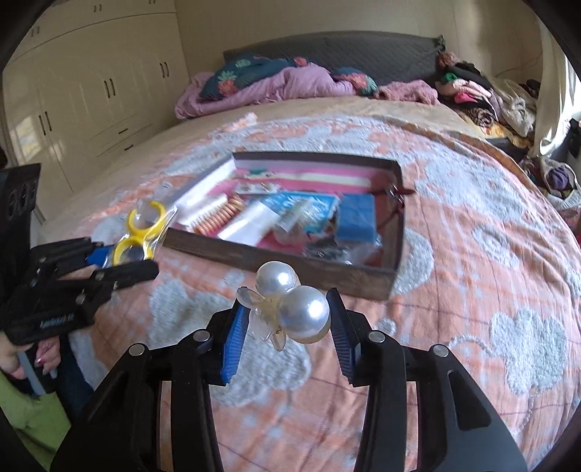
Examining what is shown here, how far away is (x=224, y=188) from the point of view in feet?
1.20

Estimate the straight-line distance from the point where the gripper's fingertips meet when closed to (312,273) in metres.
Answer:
0.06

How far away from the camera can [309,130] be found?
577mm

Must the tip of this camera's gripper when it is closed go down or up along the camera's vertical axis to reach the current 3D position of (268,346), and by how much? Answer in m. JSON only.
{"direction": "down", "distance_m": 0.051}

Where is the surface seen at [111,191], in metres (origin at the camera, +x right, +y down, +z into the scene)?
(-0.557, -0.147, 0.526)

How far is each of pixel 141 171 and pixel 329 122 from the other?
627 mm

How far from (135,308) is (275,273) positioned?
0.662 ft

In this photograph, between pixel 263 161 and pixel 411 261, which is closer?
pixel 411 261

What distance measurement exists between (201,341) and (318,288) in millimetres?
138

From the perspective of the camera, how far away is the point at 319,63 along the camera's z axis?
151.0 cm

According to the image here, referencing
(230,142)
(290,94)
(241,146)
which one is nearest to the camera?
(241,146)

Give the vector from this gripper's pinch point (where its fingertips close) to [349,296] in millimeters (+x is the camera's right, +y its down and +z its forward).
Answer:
(52, 14, 56)

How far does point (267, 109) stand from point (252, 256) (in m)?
1.09

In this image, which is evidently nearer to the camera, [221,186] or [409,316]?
[409,316]

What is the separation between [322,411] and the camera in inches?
4.67

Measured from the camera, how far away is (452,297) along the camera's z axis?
153mm

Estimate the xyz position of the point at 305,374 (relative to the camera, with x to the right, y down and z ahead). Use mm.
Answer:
(13, 101, 143)

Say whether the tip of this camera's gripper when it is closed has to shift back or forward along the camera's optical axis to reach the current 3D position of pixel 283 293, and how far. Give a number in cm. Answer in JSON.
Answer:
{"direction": "back", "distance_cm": 2.7}

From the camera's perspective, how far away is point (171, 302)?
7.99 inches

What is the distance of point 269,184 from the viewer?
0.32 meters

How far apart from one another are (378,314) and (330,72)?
1.64 m

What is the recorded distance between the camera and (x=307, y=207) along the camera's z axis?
25.0 centimetres

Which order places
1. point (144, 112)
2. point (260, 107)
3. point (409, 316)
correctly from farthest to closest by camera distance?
point (144, 112) > point (260, 107) > point (409, 316)

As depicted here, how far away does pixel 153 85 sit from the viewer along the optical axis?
174.7cm

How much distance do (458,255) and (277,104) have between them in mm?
1304

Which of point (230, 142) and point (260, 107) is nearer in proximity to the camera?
point (230, 142)

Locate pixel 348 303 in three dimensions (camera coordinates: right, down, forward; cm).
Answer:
(5.1, 5.5, 18.0)
